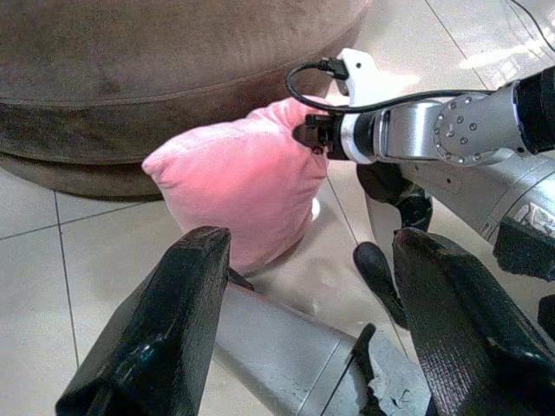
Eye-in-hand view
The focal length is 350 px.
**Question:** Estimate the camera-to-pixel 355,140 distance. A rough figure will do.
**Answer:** approximately 0.35m

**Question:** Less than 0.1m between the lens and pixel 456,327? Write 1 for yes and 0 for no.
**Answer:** 1

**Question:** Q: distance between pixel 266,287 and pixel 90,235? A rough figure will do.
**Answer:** approximately 0.36m

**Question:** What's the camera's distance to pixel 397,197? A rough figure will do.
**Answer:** approximately 0.48m

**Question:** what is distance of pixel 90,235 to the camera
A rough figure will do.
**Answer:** approximately 0.69m

